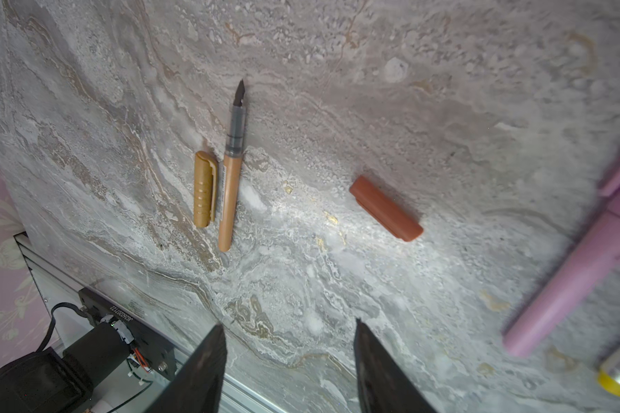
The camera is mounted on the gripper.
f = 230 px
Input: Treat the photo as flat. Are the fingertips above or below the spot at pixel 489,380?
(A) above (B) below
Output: A
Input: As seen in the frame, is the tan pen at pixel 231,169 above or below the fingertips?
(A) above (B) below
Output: A
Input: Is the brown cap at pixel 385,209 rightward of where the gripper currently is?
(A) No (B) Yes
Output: B
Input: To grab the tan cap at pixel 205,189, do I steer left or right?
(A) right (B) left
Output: B
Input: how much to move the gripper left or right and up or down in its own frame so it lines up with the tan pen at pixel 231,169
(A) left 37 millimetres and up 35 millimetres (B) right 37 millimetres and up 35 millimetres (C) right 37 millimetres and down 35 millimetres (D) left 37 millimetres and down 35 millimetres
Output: A
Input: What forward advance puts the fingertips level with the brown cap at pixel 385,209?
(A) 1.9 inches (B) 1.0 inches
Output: A
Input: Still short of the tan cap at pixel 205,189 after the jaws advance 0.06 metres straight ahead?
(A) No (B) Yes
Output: B
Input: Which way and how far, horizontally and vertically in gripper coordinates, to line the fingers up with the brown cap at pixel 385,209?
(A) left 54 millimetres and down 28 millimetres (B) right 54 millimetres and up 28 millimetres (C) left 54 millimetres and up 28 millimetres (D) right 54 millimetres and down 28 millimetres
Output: B
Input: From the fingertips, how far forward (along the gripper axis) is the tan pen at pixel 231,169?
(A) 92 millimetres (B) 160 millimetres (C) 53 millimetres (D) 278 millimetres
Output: A
